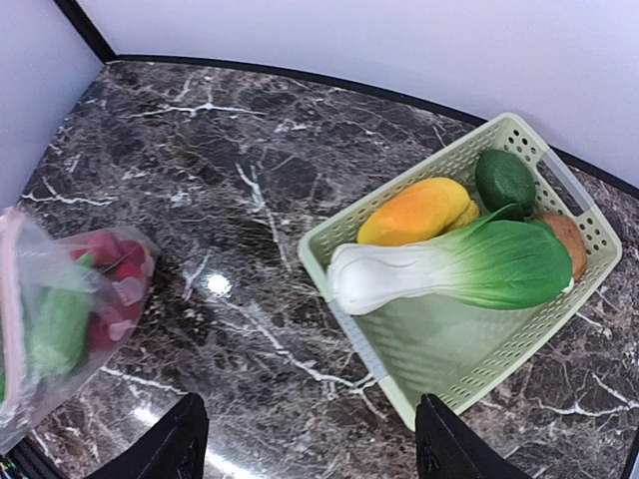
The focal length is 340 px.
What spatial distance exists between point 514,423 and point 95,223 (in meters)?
0.625

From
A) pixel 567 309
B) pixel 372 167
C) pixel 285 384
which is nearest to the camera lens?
pixel 567 309

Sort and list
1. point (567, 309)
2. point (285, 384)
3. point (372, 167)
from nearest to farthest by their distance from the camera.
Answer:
point (567, 309) → point (285, 384) → point (372, 167)

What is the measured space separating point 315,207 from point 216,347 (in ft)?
0.669

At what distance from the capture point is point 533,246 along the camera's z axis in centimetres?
26.3

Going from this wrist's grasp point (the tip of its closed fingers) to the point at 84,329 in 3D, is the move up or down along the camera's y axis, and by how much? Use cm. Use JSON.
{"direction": "down", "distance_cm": 2.1}

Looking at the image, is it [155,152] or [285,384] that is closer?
[285,384]

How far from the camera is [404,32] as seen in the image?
36.7 cm

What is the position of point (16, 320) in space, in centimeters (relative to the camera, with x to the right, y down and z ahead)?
(-20.7, 5.7, 17.5)

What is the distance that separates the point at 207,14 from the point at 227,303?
447 mm

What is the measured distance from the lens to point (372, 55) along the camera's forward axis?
429 millimetres

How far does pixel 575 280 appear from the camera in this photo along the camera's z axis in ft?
0.946

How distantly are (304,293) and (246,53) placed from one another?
41.3 cm

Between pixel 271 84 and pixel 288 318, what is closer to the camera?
pixel 288 318

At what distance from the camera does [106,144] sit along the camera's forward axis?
508mm

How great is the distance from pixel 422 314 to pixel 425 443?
0.927ft

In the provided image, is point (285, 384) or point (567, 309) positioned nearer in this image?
point (567, 309)

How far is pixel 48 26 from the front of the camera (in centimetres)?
46.1

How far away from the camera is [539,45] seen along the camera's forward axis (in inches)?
11.35

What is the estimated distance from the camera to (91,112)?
0.548 metres

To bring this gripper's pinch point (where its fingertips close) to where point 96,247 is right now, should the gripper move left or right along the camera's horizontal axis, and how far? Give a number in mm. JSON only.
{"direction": "left", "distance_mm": 217}

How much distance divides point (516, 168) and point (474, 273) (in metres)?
0.158

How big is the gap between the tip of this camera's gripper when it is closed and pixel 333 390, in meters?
0.271

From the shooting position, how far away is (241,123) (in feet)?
1.546

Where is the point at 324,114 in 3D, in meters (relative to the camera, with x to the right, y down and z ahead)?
(0.021, -0.176, 0.456)

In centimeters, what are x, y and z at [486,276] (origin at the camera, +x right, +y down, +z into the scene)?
(14.9, 3.1, 26.3)

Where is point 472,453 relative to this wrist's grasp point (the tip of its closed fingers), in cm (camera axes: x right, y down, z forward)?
(3.6, -0.5, -3.4)
